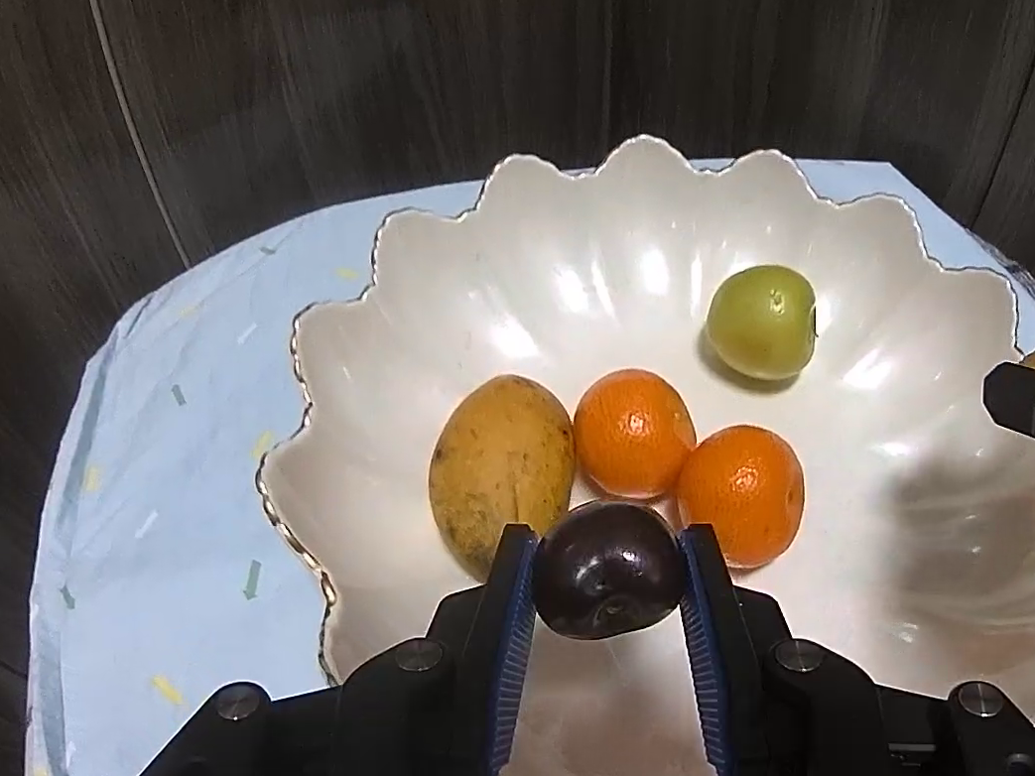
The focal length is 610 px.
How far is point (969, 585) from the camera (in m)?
0.18
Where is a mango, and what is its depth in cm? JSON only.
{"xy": [501, 472], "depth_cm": 19.0}
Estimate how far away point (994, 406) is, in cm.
15.2
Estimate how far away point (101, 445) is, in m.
0.22
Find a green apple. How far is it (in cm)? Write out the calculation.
Pixel: (761, 319)
Opposite edges: (752, 381), (770, 264)
Span in pixels = √((770 − 752)² + (381 − 264)²) = 118 px
Physical span ≈ 4.9 cm
Distance = focal length × physical span ÷ span in pixels = 610 × 4.9 ÷ 118 = 25.3 cm
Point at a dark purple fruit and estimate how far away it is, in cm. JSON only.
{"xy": [607, 582], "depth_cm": 10.3}
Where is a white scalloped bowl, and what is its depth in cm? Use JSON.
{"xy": [913, 567], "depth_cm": 20.2}
